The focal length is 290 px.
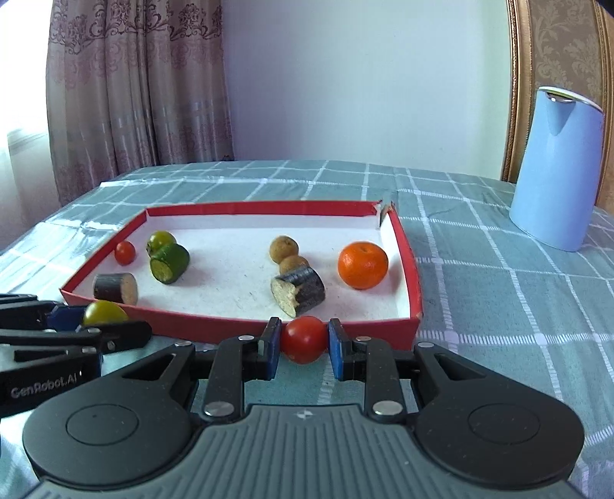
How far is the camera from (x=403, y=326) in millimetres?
174

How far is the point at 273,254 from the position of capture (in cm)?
27.8

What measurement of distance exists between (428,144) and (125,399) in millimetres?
1134

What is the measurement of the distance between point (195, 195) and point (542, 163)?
22.71 inches

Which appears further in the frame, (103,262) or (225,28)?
(225,28)

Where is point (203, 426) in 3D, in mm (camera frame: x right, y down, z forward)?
(-22, 36, 51)

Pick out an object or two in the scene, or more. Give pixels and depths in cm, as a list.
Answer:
- red tray [413,269]: 22.0 cm
- green tomato [104,313]: 14.5 cm
- red cherry tomato [304,344]: 12.3 cm

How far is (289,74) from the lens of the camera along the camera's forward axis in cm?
105.4

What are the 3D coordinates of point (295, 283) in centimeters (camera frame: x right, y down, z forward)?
(-0.7, 2.0, 21.0)

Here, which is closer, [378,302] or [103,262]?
[378,302]

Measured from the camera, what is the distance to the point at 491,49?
634 mm

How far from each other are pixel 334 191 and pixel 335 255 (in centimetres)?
20.0

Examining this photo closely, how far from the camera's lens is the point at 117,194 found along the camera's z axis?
532 mm

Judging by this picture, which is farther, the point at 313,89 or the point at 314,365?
the point at 313,89

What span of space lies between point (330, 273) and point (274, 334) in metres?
0.169

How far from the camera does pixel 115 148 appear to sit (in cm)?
83.2

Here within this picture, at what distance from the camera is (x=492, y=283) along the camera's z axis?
249mm

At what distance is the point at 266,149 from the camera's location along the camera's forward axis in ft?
4.270
